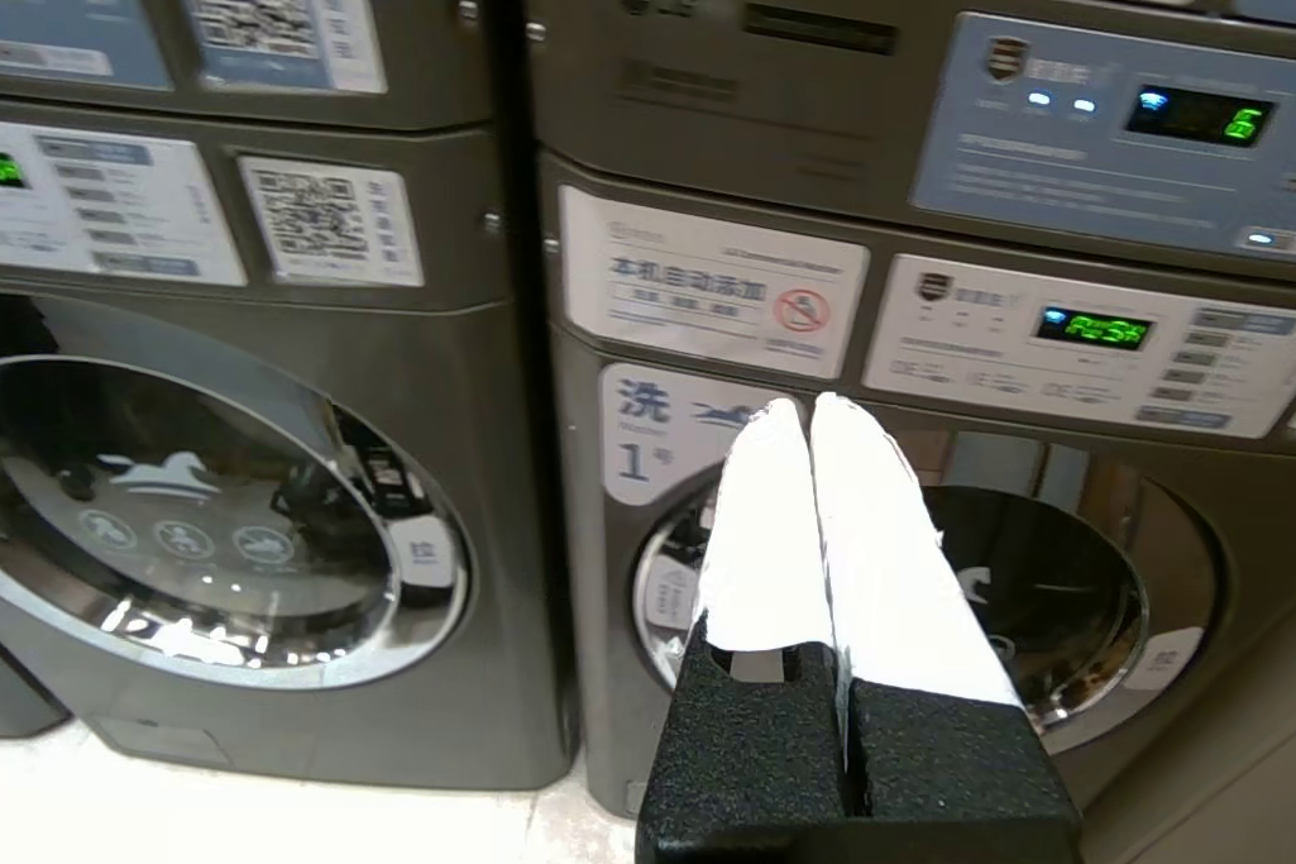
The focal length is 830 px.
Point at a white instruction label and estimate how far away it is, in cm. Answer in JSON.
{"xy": [732, 292], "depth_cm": 52.6}
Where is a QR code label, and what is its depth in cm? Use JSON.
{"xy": [334, 210], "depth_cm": 53.4}
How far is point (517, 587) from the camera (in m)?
0.849
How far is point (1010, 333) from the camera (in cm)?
51.9
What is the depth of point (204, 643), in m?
0.899
